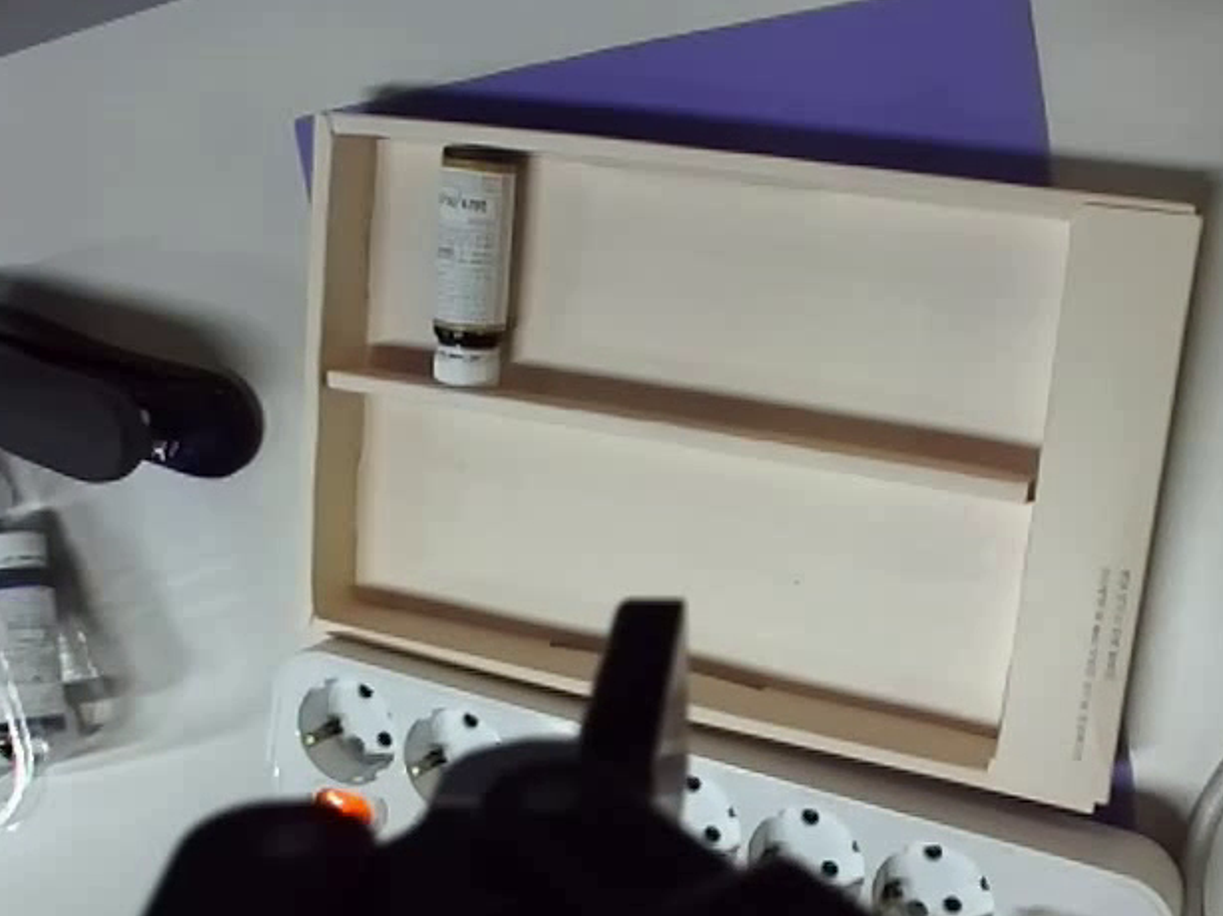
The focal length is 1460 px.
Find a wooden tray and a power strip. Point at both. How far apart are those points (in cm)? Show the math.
Wooden tray: pixel (817, 433), depth ~ 47.5 cm
Power strip: pixel (959, 865), depth ~ 46.6 cm
Difference across the image ~ 14.6 cm
Depth difference = 47.5 - 46.6 = 0.9 cm
Distance = sqrt(difference across the image**2 + depth difference**2) = sqrt(14.6**2 + 0.9**2) = 14.6 cm
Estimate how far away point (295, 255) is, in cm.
52.2
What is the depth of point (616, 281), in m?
0.48
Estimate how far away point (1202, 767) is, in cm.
46.6
